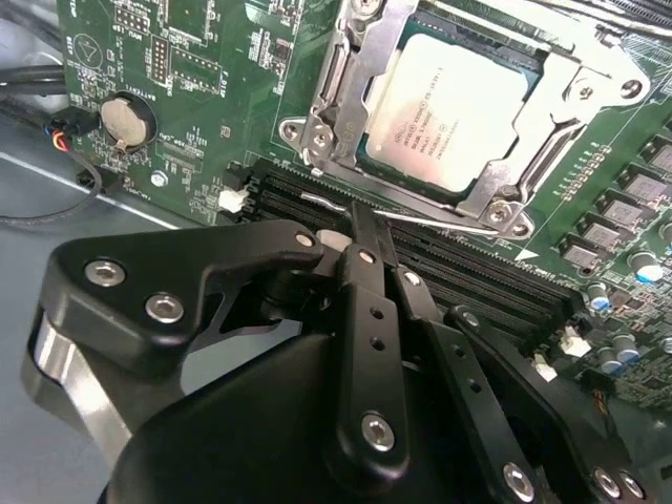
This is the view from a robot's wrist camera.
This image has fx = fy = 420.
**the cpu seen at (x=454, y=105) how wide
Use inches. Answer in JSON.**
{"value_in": 1.8}

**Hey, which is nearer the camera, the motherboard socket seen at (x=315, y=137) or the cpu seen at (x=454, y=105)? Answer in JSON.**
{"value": "cpu"}

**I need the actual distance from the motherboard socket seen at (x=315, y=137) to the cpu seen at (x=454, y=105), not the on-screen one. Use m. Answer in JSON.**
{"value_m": 0.050}

